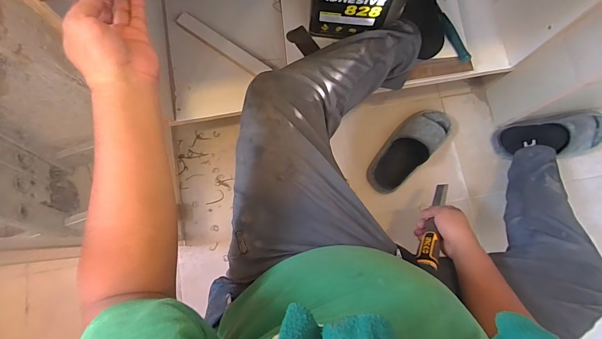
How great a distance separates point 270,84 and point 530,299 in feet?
1.775

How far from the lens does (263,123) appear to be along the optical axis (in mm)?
519

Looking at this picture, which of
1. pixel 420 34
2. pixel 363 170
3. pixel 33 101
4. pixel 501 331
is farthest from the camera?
pixel 363 170

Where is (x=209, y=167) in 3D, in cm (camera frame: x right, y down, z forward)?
(-25.5, -0.6, 89.2)

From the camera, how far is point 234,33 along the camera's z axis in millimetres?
818

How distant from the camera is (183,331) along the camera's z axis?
22.4 centimetres

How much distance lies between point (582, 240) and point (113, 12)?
833mm

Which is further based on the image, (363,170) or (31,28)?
(363,170)

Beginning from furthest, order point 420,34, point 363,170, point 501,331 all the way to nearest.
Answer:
1. point 363,170
2. point 420,34
3. point 501,331

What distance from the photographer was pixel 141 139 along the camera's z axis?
0.333 metres

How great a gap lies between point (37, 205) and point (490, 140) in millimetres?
1148

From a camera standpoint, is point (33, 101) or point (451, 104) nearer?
point (33, 101)

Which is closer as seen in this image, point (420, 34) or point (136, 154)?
point (136, 154)

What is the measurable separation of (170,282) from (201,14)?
693 millimetres

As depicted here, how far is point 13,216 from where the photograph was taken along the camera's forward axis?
2.140 ft

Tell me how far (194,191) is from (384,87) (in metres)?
0.560

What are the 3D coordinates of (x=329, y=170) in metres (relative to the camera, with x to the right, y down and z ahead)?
(0.048, 0.002, 0.534)

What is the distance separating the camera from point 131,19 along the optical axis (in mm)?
379

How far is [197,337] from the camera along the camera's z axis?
232 mm

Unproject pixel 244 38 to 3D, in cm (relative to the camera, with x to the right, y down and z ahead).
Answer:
(-14.4, -33.0, 81.3)

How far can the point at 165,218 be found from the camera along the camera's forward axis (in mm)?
361

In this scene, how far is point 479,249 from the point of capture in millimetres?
538

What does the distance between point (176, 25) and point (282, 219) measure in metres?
0.612
